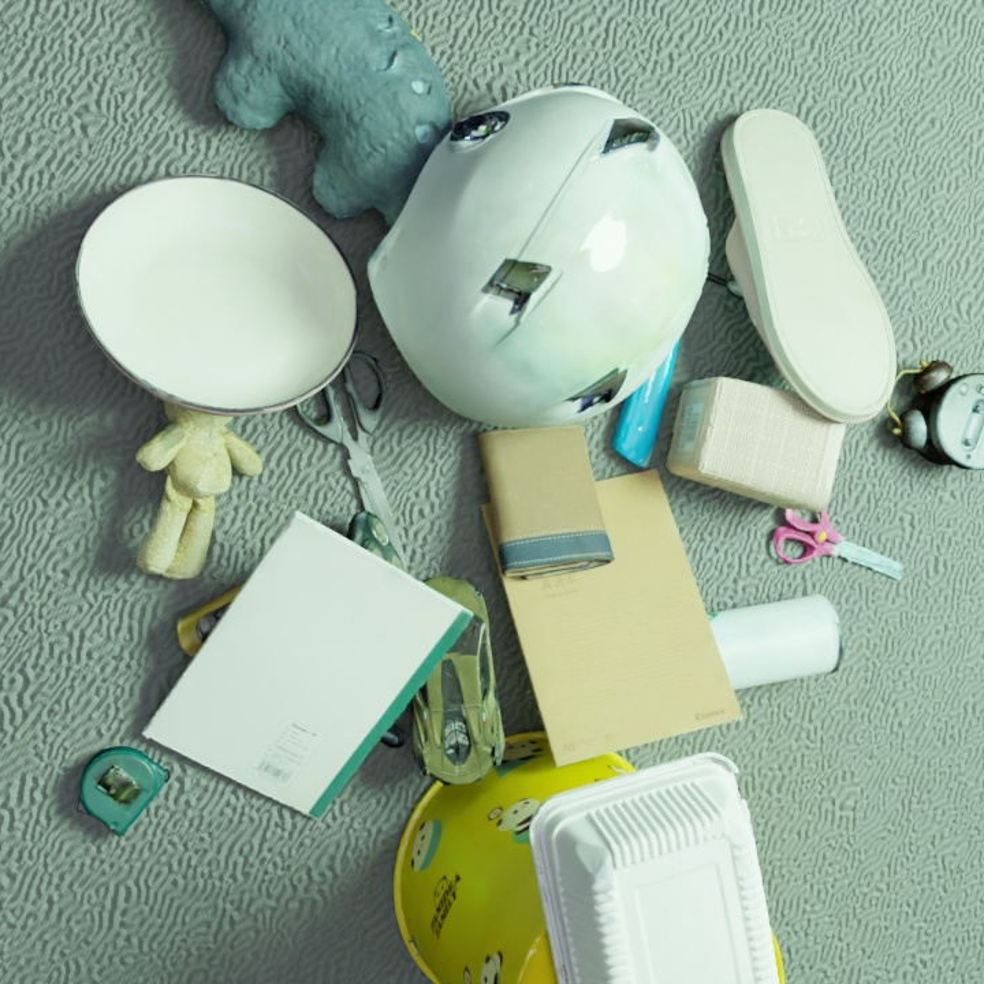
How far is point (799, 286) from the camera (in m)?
0.969
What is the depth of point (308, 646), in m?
0.897
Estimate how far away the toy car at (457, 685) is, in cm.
94.3
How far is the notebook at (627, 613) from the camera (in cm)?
96.2
